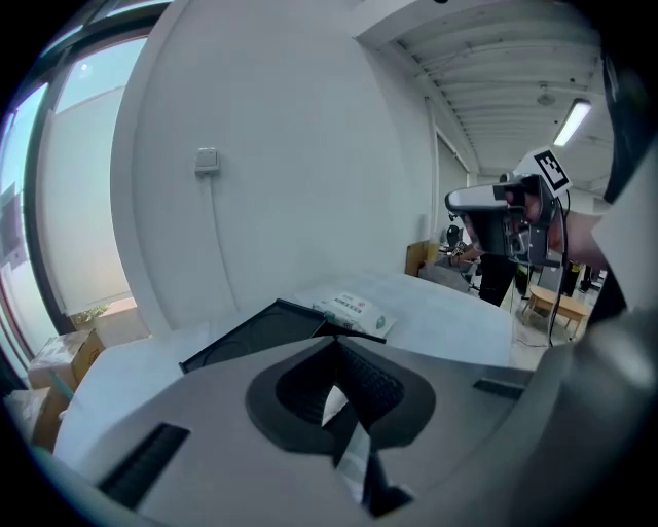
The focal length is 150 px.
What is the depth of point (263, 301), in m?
0.642
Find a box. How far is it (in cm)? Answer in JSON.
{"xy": [247, 335], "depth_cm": 26.0}
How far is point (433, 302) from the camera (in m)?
0.421
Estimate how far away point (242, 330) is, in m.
0.269
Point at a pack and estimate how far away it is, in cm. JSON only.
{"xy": [355, 311], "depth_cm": 34.1}
